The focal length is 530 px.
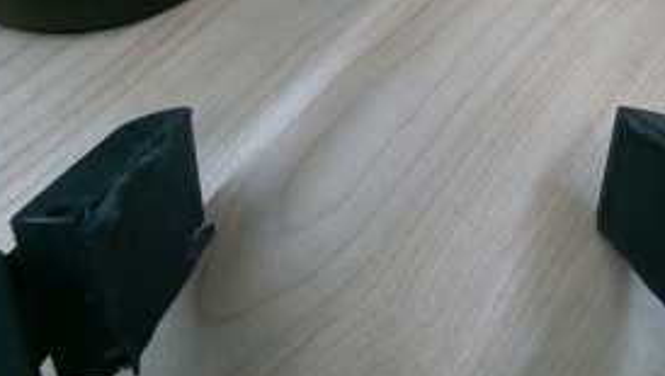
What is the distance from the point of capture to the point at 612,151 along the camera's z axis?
83mm

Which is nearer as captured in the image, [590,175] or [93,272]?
[93,272]

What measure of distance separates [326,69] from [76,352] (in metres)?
0.073

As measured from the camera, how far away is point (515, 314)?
0.313 ft

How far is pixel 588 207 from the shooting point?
0.333ft

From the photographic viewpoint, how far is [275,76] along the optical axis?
115 millimetres

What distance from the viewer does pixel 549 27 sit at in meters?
0.117

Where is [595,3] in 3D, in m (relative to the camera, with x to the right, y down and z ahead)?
(0.063, -0.044, 0.119)

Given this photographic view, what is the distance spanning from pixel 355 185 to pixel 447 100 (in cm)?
2.8

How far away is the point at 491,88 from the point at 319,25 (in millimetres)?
42

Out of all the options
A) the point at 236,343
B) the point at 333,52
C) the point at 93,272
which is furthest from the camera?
the point at 333,52

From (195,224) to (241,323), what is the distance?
0.065 feet

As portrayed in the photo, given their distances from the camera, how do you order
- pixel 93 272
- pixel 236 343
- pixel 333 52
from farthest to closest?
1. pixel 333 52
2. pixel 236 343
3. pixel 93 272

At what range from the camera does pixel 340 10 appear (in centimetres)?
12.1

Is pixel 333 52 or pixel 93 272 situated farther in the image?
pixel 333 52

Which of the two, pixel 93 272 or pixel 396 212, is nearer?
pixel 93 272

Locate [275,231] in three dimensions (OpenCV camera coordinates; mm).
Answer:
(-11, 8, 103)

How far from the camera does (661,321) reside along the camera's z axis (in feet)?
0.307

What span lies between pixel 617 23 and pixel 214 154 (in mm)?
96

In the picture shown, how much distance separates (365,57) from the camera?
116 millimetres

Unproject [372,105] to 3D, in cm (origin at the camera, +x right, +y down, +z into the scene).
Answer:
(0.9, -1.8, 11.1)

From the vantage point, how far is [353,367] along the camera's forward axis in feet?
0.308

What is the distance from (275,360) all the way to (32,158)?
0.211 feet
